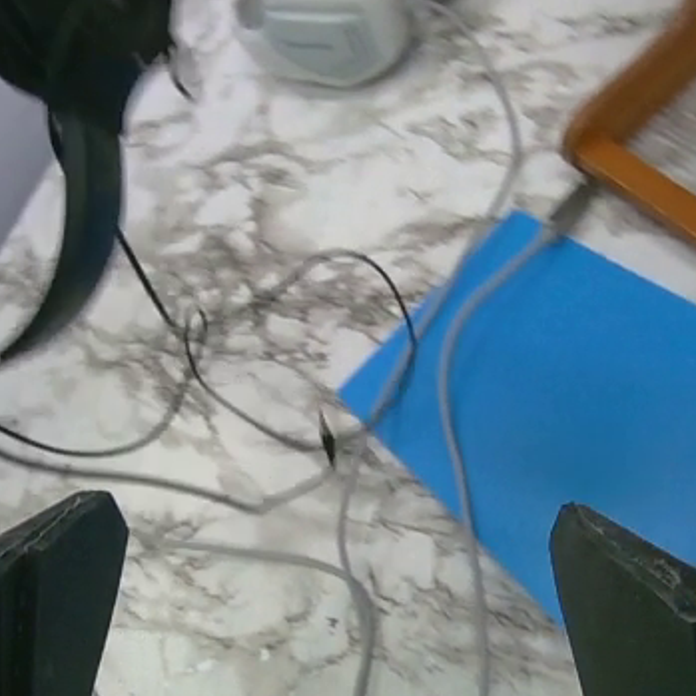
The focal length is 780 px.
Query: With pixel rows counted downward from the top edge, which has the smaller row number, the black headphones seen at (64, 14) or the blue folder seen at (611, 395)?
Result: the black headphones
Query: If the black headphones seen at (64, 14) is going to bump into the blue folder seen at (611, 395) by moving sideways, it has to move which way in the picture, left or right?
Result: right
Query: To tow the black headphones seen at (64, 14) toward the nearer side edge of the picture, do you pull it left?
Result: yes
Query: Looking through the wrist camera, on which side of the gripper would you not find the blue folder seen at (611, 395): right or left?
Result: left
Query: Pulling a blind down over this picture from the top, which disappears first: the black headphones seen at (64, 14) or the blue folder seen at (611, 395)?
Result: the black headphones
